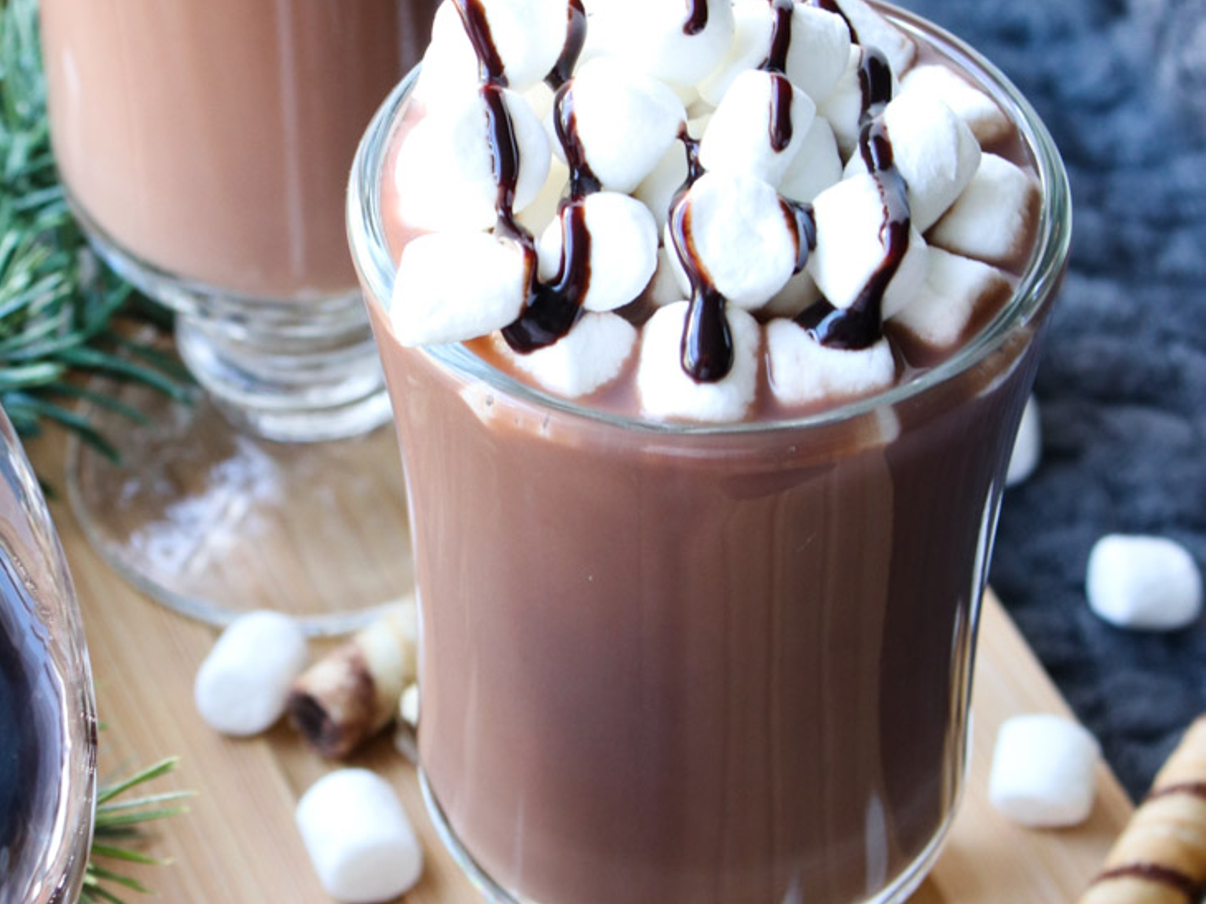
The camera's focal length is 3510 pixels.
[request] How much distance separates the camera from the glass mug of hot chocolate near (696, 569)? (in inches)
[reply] Its depth is about 14.5 in.
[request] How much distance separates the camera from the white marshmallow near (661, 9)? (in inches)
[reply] Its depth is about 14.5 in.
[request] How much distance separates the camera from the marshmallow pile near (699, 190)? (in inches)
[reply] Its depth is about 14.0 in.
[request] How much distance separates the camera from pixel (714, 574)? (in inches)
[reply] Its depth is about 14.5 in.
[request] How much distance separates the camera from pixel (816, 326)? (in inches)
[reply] Its depth is about 14.1 in.
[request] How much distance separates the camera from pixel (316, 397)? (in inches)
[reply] Its depth is about 22.1 in.
